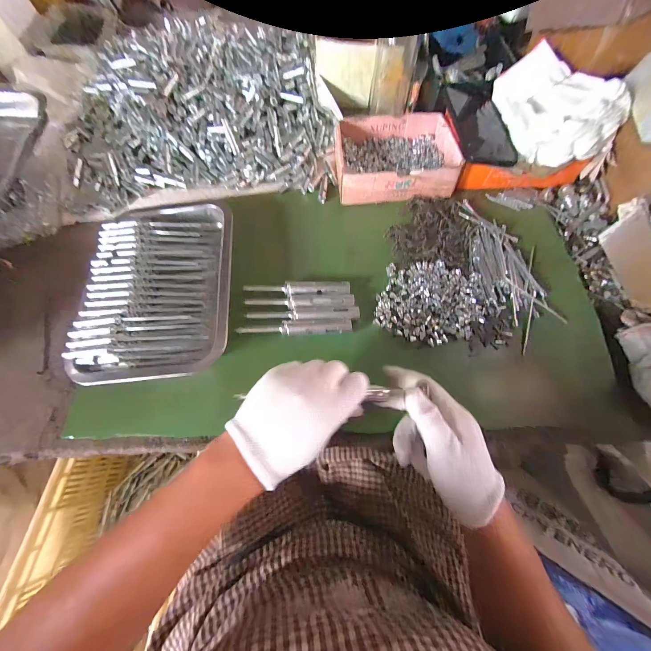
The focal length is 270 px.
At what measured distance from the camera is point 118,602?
0.205m

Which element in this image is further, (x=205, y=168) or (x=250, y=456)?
(x=205, y=168)

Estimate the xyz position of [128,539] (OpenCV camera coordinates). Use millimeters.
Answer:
(-151, 163, 210)

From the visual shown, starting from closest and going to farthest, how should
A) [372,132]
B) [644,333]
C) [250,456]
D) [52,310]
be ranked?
[250,456], [644,333], [52,310], [372,132]

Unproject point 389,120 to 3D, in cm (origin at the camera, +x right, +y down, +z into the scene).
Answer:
(10.4, -33.3, 44.5)

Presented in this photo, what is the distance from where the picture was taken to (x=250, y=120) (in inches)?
18.40

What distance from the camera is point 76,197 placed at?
1.503 ft

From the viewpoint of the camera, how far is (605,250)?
0.379 meters

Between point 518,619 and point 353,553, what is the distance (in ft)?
0.520

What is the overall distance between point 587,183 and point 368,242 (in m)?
0.338

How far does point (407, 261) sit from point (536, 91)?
0.297 meters

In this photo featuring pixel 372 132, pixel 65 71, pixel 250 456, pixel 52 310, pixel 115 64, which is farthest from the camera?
pixel 65 71

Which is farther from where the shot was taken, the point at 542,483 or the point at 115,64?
the point at 115,64

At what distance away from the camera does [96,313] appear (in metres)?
0.326

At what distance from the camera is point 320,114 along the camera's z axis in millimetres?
502

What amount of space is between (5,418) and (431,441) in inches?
19.32

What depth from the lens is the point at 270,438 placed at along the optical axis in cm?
21.0

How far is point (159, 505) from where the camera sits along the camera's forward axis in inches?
8.29

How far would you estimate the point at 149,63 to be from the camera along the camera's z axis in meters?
0.506

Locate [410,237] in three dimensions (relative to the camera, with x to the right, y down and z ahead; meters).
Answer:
(0.124, -0.129, 0.399)

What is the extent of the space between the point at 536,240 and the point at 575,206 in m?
0.091

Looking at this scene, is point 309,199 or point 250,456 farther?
point 309,199

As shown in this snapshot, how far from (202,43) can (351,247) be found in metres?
0.537
